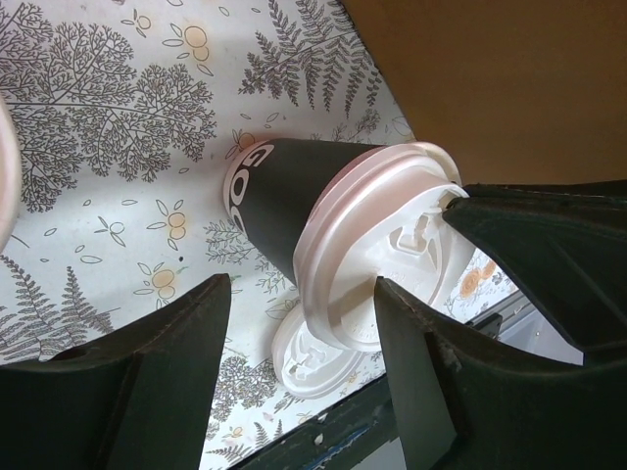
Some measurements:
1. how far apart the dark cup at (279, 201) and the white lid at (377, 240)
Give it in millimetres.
52 millimetres
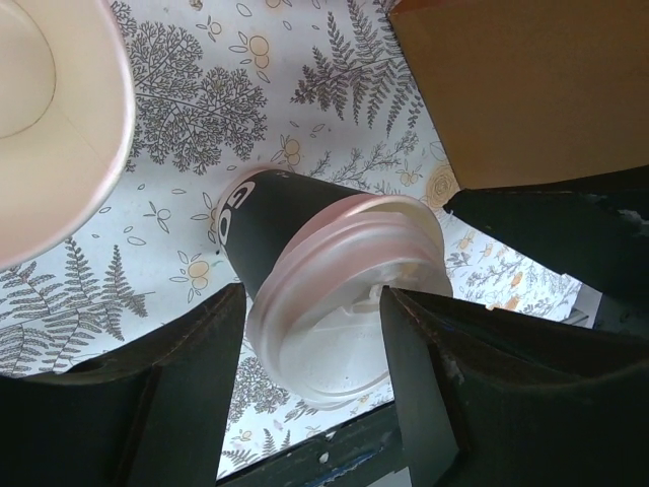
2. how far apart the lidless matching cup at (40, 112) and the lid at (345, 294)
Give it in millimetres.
151 millimetres
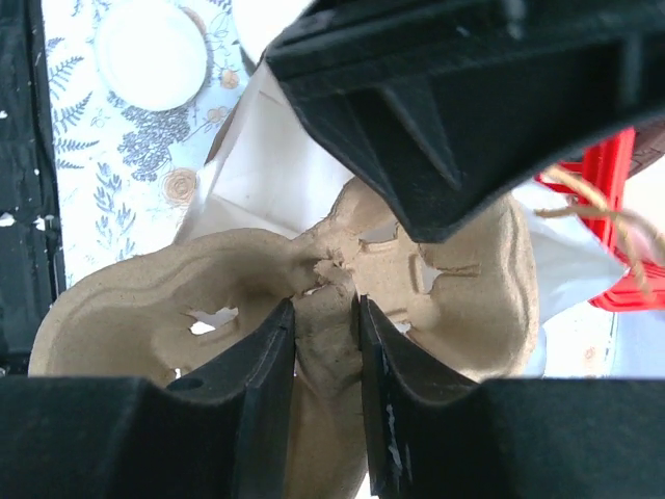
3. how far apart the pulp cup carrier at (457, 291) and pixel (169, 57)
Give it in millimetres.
346 millimetres
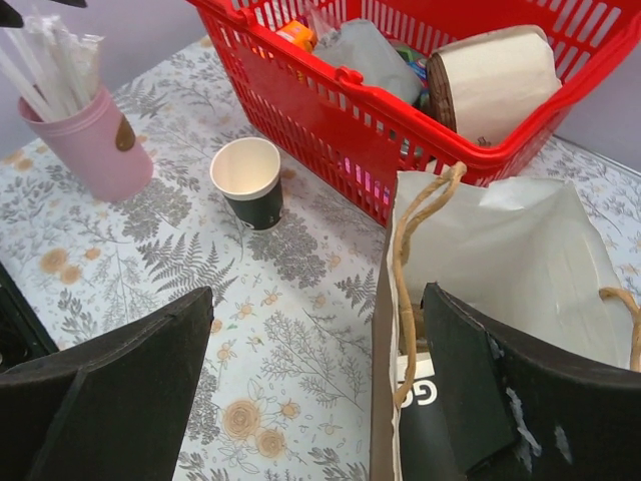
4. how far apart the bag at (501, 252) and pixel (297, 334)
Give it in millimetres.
262 millimetres
